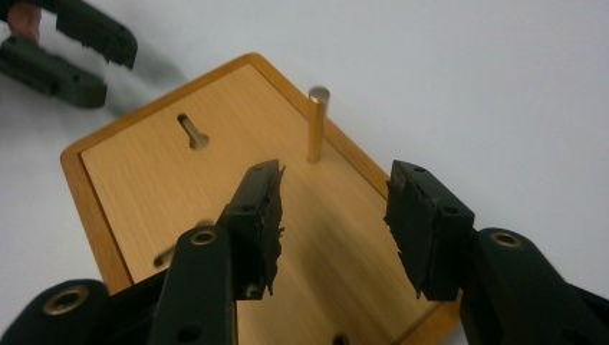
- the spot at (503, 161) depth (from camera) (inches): 6.4
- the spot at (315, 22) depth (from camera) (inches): 9.2
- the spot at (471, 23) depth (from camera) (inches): 8.8
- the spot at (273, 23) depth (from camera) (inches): 9.3
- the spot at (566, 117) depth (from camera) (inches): 6.9
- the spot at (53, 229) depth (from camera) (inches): 6.2
